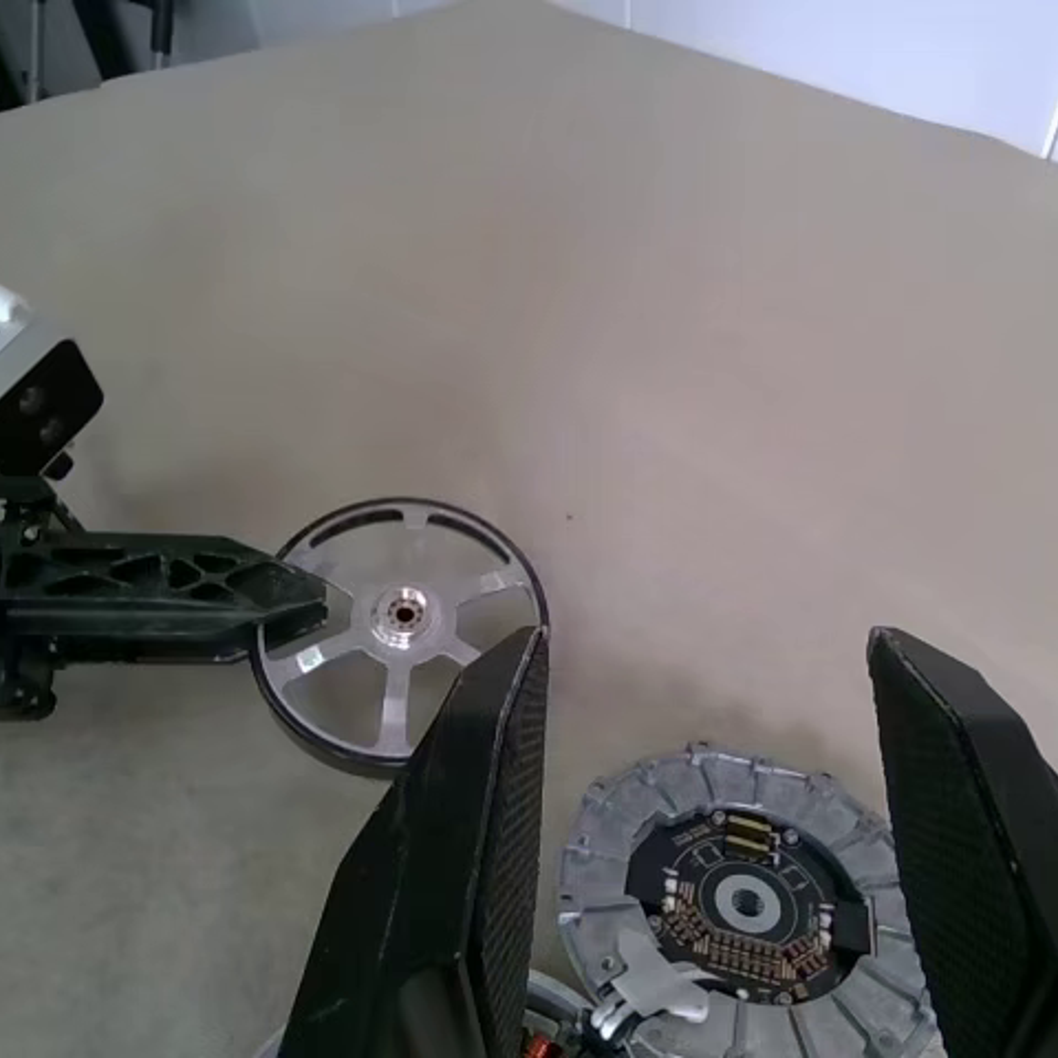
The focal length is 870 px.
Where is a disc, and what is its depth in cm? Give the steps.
Position in the image: (433, 585)
Edge pixels: (280, 720), (481, 519)
Size in pixels = sqrt((481 - 280)**2 + (720 - 519)**2) = 284 px
Actual size ~ 8.8 cm
Distance = focal length * actual size / size in pixels = 870 * 8.8 / 284 = 27.0 cm
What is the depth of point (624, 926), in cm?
17.8
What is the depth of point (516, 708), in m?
0.083
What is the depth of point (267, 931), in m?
0.198
